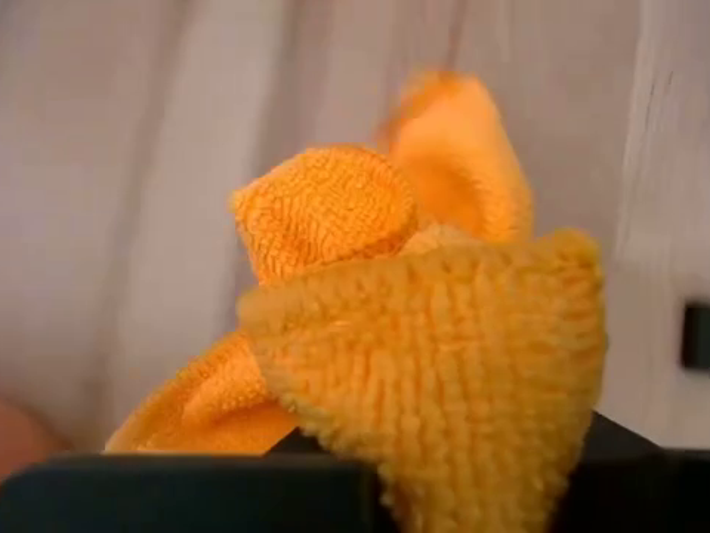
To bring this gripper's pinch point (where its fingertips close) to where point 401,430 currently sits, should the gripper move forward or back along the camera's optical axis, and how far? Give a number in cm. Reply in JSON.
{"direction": "back", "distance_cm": 5.2}

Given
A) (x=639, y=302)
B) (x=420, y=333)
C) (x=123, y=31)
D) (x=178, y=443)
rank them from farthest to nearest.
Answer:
1. (x=123, y=31)
2. (x=639, y=302)
3. (x=178, y=443)
4. (x=420, y=333)

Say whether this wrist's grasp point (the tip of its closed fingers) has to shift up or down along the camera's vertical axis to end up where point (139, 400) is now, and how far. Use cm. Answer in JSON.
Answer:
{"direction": "down", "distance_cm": 3.2}

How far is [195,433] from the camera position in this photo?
0.340ft

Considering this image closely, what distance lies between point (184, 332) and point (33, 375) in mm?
63

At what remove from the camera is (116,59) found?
21.2cm

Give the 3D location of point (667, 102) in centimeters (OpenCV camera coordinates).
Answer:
(12.8, -6.7, 18.8)

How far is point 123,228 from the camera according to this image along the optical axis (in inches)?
7.92

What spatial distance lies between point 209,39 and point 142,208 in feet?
0.256

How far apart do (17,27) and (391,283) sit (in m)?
0.242

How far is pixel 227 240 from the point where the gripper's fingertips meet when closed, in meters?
0.115

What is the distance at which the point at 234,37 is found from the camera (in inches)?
8.20

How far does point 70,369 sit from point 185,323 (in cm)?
5.0

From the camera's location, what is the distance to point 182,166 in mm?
203

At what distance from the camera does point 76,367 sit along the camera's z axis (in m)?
0.195

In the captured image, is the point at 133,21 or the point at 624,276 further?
the point at 133,21

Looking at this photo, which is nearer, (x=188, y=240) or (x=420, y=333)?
(x=420, y=333)

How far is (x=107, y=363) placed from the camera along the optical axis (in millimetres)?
194

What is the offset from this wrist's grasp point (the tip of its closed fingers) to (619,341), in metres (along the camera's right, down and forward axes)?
(0.086, 0.009, 0.070)

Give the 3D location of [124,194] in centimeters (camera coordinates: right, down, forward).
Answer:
(-9.5, -3.0, 20.3)

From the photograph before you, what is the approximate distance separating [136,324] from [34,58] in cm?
12.7

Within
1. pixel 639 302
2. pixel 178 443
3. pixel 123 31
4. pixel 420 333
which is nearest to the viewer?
pixel 420 333

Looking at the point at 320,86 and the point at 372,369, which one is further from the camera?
the point at 320,86

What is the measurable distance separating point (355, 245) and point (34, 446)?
0.571 ft

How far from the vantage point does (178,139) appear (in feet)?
0.671

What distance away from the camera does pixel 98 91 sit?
0.691 ft

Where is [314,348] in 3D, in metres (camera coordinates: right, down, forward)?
(-0.005, 0.011, 0.066)
